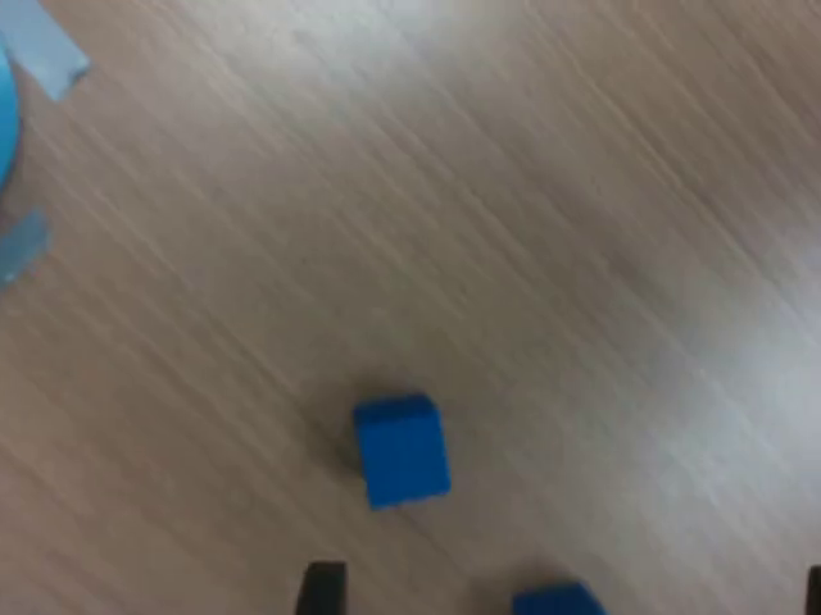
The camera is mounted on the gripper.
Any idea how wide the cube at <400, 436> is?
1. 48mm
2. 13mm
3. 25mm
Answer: 3
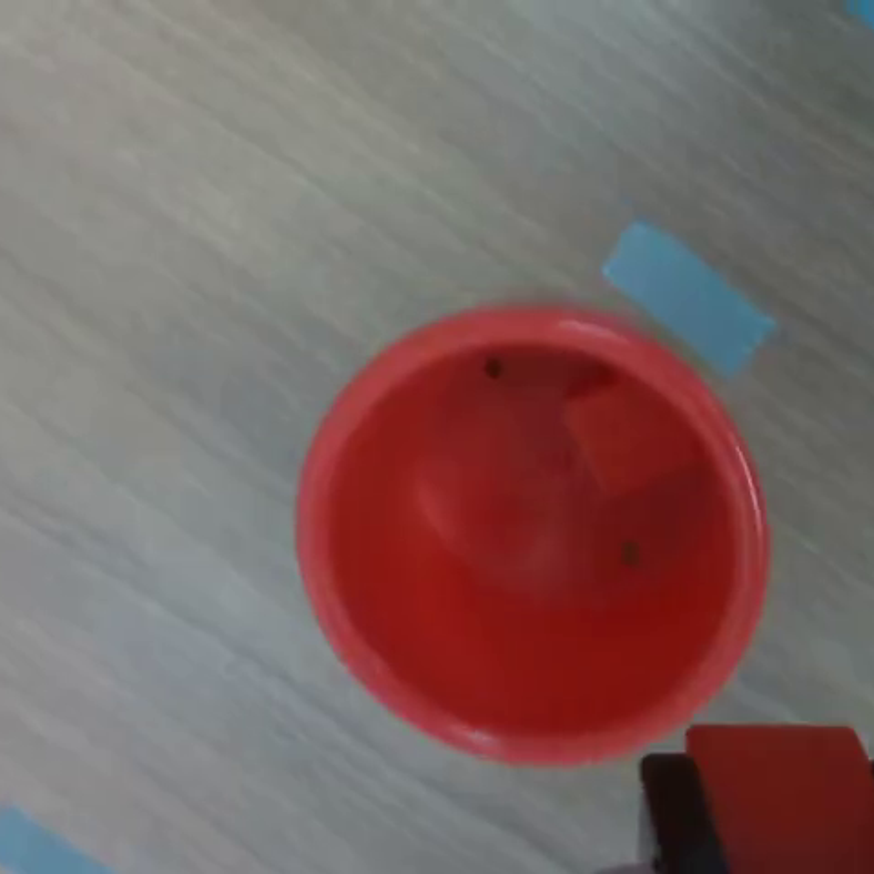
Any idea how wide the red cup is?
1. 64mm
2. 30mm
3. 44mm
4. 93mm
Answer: 4
